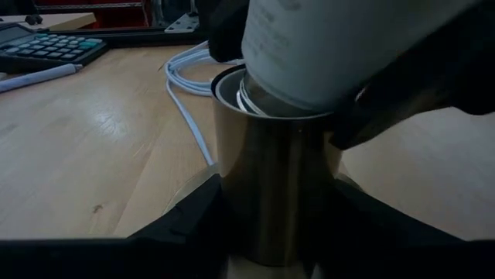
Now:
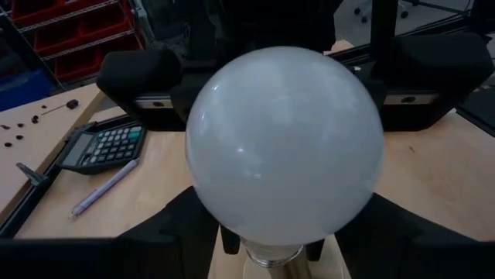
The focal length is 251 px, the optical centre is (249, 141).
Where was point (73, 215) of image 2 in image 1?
out of view
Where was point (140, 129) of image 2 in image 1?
[100, 41]
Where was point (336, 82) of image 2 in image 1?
moved
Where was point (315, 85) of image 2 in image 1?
out of view
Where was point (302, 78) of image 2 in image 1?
out of view
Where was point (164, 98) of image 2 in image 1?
out of view
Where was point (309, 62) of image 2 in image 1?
moved
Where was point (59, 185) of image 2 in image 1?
out of view
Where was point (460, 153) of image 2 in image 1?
out of view
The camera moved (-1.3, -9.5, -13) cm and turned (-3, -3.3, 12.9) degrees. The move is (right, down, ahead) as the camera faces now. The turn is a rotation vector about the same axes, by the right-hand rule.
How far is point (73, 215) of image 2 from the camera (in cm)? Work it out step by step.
In image 1: out of view, so can't triangulate
Estimated depth ≈ 38.9 cm
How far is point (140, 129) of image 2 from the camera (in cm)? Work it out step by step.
In image 1: (100, 41)
Lens distortion: small
Corrected for the turn = (100, 41) rotated by (3, 3.3, -12.9) degrees = (97, 63)
Disparity in y = 63 - 129 = -66 px
Pixels from centre = 63 - 141 = -78 px
Depth = (focal length * move down - pixels from centre * move ahead) / disparity = (251 * (-9.5) - (-78) * (-13)) / (-66) = (-2384.5 - 1014) / (-66) = -3398.5 / (-66) = 51.5 cm
